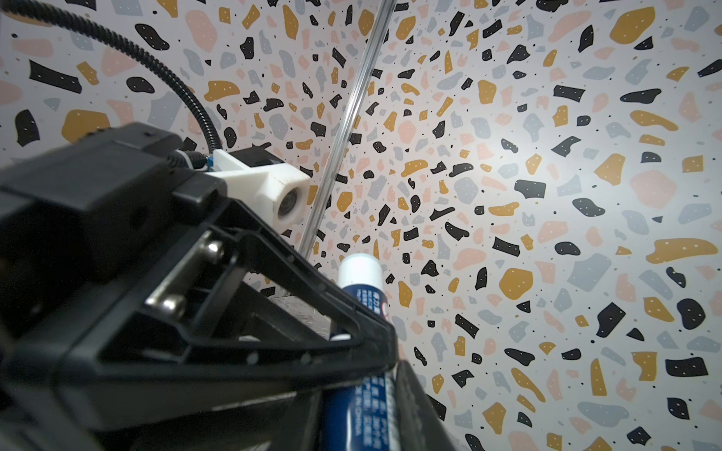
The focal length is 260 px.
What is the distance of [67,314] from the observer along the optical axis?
5.5cm

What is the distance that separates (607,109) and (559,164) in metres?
0.119

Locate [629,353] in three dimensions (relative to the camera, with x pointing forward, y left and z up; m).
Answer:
(0.441, -0.450, -0.201)

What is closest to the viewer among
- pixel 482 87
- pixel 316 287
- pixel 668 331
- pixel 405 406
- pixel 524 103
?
pixel 405 406

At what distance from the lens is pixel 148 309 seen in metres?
0.061

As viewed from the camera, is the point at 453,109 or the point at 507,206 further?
the point at 453,109

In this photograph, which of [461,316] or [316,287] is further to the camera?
[461,316]

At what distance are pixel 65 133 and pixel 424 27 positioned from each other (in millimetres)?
827

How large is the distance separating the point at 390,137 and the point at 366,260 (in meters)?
0.688

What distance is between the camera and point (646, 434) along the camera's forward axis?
1.372ft

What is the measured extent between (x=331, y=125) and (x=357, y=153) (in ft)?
0.374

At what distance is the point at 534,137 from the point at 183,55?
728 mm

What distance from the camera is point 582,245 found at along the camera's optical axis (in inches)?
19.47

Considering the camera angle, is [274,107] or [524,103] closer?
[524,103]

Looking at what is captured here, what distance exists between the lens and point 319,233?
0.871 meters

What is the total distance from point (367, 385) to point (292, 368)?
24 mm

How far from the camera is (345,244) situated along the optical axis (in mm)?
807

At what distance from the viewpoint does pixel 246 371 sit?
65 millimetres

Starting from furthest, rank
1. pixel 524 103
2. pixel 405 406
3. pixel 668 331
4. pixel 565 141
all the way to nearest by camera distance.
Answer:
pixel 524 103
pixel 565 141
pixel 668 331
pixel 405 406

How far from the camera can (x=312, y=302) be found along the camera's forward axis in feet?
0.313

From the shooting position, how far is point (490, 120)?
61.7 cm

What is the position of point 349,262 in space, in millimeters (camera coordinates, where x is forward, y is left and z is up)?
(126, 5, -17)

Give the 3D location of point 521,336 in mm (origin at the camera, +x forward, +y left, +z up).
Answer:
(531, -323, -210)
